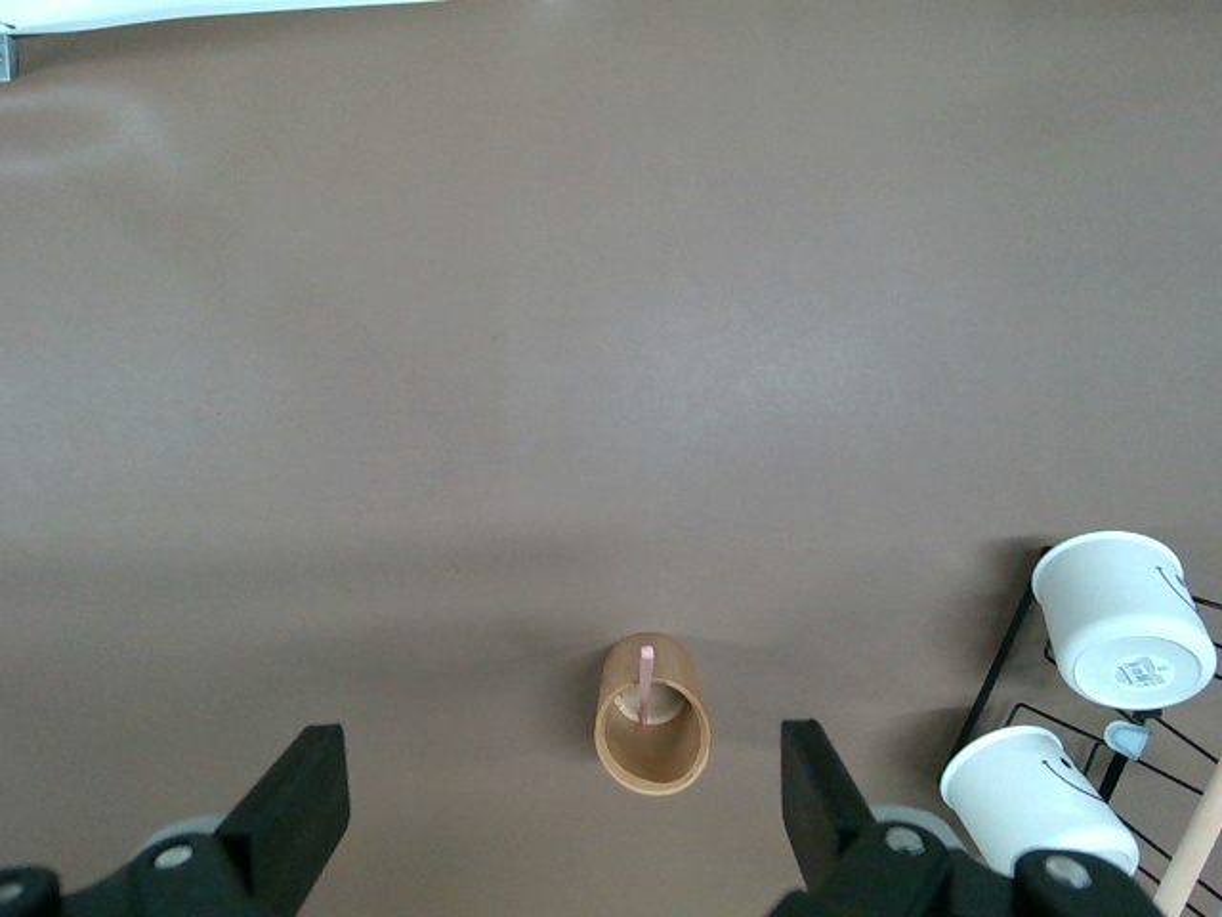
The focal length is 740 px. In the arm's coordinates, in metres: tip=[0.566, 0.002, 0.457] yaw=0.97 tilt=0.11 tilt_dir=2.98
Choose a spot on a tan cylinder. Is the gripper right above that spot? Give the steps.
Tan cylinder: at (655, 759)
Spot straight below the gripper: (622, 522)
Gap right in the picture ≈ 0.025 m
Gap up in the picture ≈ -0.168 m
Picture right, in the arm's axes = (cos(yaw), sin(yaw)) = (cos(0.97), sin(0.97)) = (0.565, 0.825)
Picture up, in the arm's axes = (-sin(yaw), cos(yaw)) = (-0.825, 0.565)
Move = gap right × picture right + gap up × picture up = 0.025 × (0.565, 0.825) + (-0.168) × (-0.825, 0.565) = (0.153, -0.074) m
Goal = tip + move = (0.566, 0.002) + (0.153, -0.074) = (0.719, -0.072) m
Distance to move = √(0.153² + (-0.074)²) = 0.170 m
Lined up (within 0.02 m)? 0.170 ≥ 0.02, so no
